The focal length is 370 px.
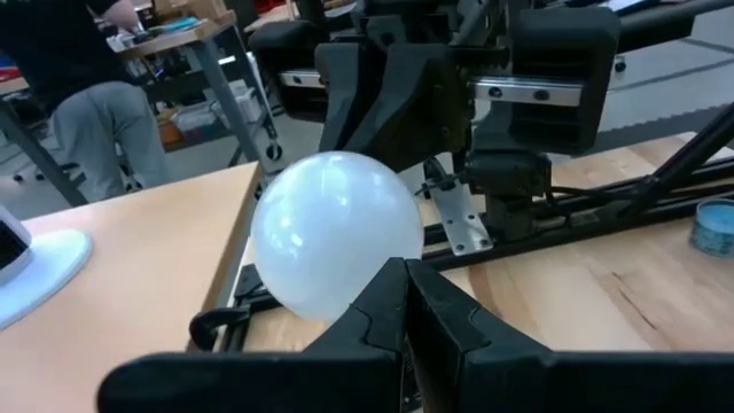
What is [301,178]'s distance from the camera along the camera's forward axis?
0.454ft

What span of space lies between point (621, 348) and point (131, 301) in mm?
640

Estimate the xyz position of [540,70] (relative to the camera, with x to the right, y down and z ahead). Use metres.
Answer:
(0.074, -0.060, 0.159)

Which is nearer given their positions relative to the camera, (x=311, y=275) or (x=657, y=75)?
(x=311, y=275)

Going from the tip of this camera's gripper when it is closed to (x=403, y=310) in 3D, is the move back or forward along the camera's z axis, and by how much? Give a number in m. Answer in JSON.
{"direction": "back", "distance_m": 0.037}

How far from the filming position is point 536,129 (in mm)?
180

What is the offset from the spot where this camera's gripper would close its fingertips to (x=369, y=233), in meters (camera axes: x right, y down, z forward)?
(-0.010, -0.011, 0.019)

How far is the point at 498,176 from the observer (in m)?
0.41

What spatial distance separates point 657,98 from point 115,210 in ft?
9.11

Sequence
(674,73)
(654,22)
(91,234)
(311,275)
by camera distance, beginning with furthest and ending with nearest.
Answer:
(674,73) → (91,234) → (654,22) → (311,275)

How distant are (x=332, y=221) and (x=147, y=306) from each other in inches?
21.28

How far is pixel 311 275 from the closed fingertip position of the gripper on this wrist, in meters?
0.04

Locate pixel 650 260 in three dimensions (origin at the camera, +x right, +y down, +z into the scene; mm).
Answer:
(316, 58, 414)

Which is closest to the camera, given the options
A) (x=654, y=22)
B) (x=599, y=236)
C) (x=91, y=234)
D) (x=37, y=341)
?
(x=599, y=236)

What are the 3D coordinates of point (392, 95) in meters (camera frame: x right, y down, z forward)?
(0.010, -0.050, 0.164)

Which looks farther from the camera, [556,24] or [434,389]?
[556,24]

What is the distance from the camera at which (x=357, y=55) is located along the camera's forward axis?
17.5 centimetres

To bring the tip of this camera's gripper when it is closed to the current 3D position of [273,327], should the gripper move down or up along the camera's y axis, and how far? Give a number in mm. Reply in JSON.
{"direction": "down", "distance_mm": 127}

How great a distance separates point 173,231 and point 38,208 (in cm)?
257.4

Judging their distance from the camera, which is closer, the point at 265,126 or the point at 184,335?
the point at 184,335

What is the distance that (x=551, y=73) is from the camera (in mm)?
159

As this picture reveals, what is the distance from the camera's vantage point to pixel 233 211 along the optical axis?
71.6 cm

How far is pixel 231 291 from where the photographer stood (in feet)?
1.88

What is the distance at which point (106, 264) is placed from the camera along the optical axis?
668 millimetres

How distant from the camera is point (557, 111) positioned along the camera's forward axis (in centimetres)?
17.2

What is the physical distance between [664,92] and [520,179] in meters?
2.58

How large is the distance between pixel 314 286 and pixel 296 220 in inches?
0.94
